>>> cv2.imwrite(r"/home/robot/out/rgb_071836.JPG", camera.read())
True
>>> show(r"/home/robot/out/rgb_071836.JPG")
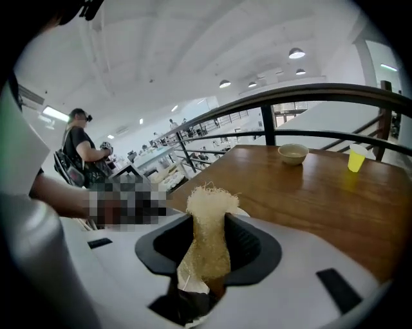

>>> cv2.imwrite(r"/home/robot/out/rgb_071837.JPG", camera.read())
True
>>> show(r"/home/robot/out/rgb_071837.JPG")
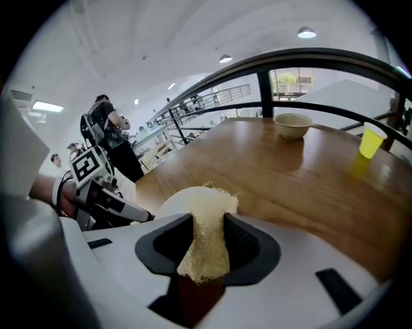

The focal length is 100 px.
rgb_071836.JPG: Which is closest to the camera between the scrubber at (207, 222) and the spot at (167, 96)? Pretty sure it's the scrubber at (207, 222).
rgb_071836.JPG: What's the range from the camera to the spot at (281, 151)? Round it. Around 13 in.
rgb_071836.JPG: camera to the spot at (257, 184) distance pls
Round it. Looks like 12 in.
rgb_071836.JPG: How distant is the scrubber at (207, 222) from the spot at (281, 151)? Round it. They're about 16 in apart.
